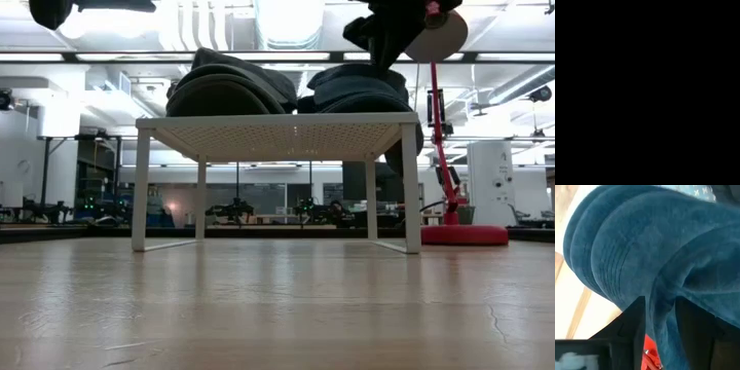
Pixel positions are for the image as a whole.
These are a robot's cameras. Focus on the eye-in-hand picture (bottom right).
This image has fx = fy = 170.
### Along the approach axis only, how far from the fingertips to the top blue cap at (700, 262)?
12 mm

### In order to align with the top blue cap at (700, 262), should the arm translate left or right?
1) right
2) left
1

